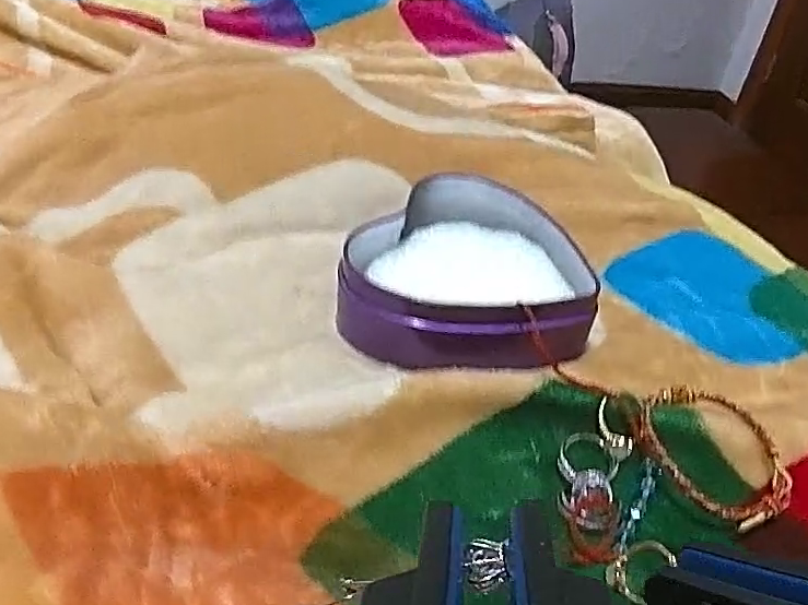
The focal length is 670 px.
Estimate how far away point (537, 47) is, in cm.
140.1
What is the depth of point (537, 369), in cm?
26.4
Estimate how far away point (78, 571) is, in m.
0.134
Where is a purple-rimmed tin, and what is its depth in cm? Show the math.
Position in the image: (406, 332)
Endpoints: (338, 271), (593, 271)
Size in pixels = 593 - 338 = 255 px
True size ≈ 10.2 cm
Depth = focal length * true size / size in pixels = 670 * 10.2 / 255 = 26.8 cm
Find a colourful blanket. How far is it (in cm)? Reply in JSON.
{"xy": [59, 445], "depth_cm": 16.1}
